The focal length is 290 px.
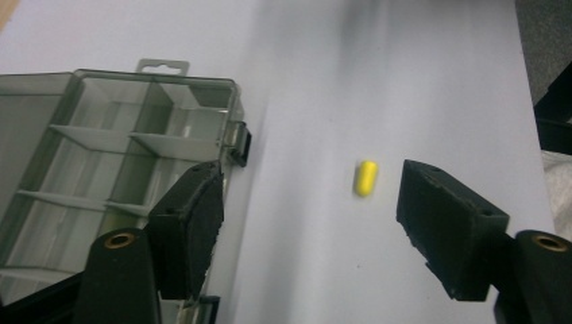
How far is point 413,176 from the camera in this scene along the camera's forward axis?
9.3cm

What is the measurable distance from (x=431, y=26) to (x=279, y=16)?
0.14 metres

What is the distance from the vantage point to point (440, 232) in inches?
3.10

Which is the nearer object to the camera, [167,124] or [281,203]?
[281,203]

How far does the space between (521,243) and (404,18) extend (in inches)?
10.49

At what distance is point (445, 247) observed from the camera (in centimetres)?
7.7

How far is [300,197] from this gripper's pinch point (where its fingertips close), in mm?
108

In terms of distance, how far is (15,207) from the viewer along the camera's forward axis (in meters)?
0.19

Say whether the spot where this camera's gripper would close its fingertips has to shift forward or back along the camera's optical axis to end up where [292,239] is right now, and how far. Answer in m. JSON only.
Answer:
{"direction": "forward", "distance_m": 0.096}

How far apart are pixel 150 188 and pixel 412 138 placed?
20.9 centimetres

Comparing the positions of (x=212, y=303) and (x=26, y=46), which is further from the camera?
(x=26, y=46)

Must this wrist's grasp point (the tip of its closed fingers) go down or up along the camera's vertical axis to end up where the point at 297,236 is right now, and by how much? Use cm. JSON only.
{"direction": "down", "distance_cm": 4.6}

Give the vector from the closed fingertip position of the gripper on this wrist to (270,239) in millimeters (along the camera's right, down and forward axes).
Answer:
(-21, 48, 97)

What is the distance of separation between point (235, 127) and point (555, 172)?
0.927 feet

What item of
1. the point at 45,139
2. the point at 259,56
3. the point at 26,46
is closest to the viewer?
the point at 45,139

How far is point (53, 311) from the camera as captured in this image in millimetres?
60

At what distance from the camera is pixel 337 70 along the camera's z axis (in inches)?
10.13

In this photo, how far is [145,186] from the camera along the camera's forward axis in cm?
22.2

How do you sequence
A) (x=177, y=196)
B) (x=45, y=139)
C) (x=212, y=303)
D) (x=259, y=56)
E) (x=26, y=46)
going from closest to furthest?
(x=177, y=196)
(x=212, y=303)
(x=45, y=139)
(x=259, y=56)
(x=26, y=46)

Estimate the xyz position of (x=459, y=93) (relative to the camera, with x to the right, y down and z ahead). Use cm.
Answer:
(14.4, -5.7, 24.3)

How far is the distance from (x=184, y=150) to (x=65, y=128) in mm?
85

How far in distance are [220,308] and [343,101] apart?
0.598 feet

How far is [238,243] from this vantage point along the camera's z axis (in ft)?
0.69

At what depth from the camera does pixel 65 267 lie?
0.21 metres

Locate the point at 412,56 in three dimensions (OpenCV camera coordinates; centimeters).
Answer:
(11.1, -9.4, 25.8)

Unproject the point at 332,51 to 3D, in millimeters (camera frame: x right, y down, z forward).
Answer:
(42, -100, 264)
